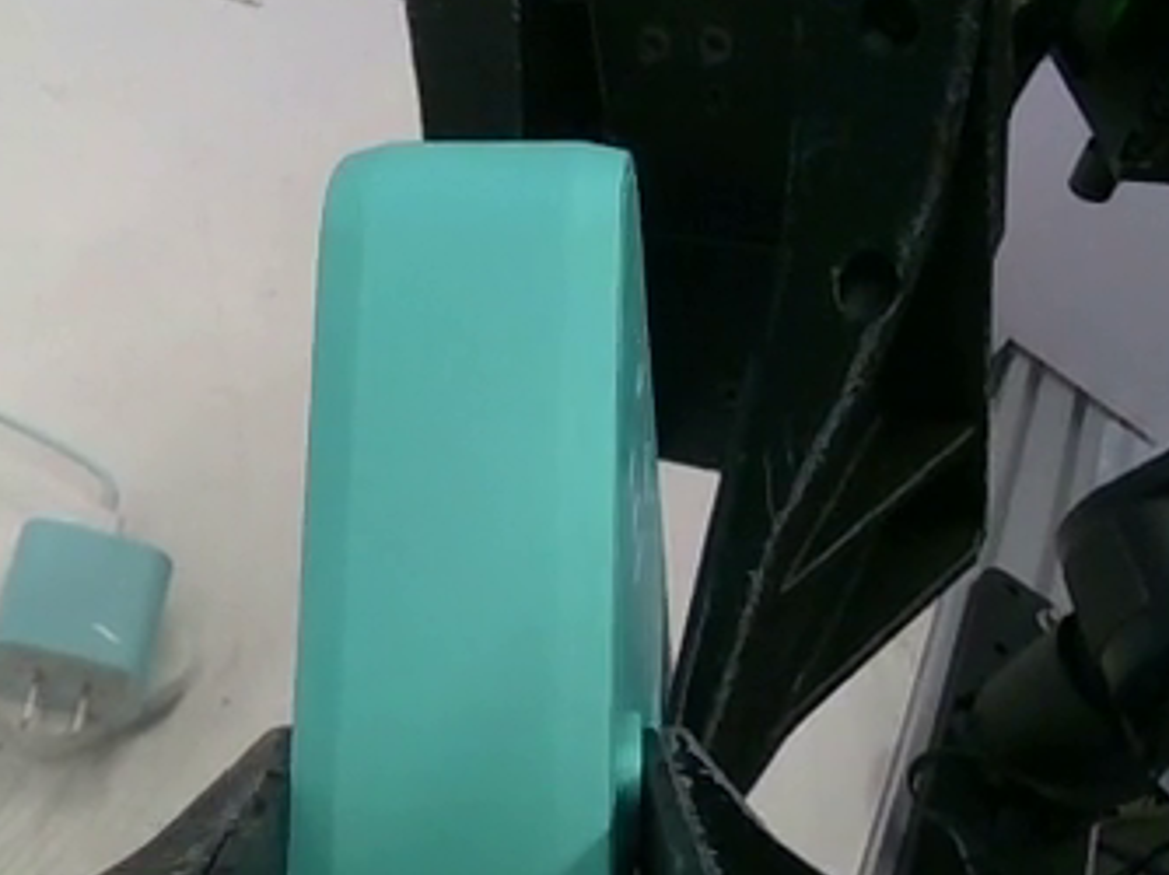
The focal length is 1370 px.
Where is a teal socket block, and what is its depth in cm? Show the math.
Pixel: (71, 635)
Opposite edges: (52, 714), (108, 533)
Apparent size = √((108 - 52)² + (714 - 533)²) = 189 px
Actual size ≈ 5.1 cm
Depth = focal length · actual size / apparent size = 1370 · 5.1 / 189 = 37.0 cm
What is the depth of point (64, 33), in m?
0.569
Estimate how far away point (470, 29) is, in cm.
19.8
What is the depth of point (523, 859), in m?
0.122
